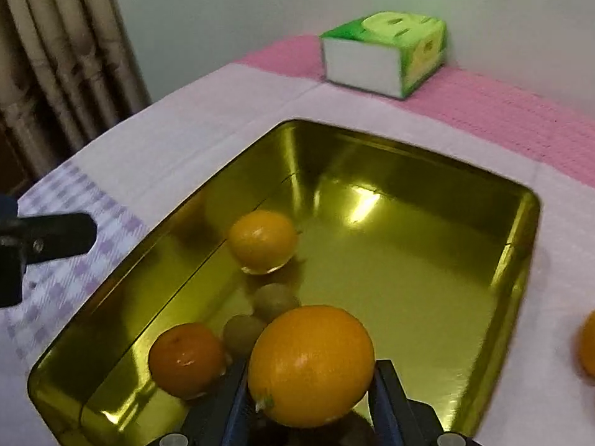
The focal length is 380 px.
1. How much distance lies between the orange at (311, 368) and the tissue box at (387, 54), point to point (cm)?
approx. 32.2 cm
